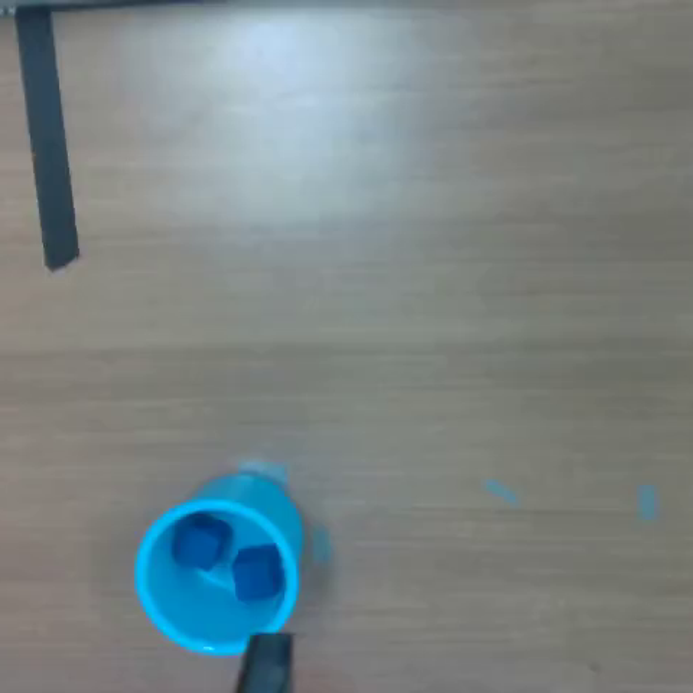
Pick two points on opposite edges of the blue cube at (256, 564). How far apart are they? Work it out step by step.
Actual span ≈ 3.3 cm
Edge pixels: (254, 546), (261, 598)
Span in the image = √((261 − 254)² + (598 − 546)²) = 52 px
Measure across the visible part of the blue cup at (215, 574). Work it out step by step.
Actual span ≈ 10.9 cm
Edge pixels: (151, 618), (300, 518)
Span in the image = √((300 − 151)² + (618 − 518)²) = 179 px
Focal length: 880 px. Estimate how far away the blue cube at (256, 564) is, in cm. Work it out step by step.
Distance from the camera = focal length × actual span / span in the image = 880 × 3.3 / 52 = 55.8 cm
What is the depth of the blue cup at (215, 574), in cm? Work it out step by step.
Distance from the camera = focal length × actual span / span in the image = 880 × 10.9 / 179 = 53.6 cm
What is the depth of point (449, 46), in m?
0.530
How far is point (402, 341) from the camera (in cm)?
56.8
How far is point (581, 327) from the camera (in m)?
0.556
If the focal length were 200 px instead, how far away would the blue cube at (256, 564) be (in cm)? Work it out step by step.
Distance from the camera = focal length × actual span / span in the image = 200 × 3.3 / 52 = 12.7 cm
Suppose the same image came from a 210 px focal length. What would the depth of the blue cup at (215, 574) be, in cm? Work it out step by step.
Distance from the camera = focal length × actual span / span in the image = 210 × 10.9 / 179 = 12.8 cm
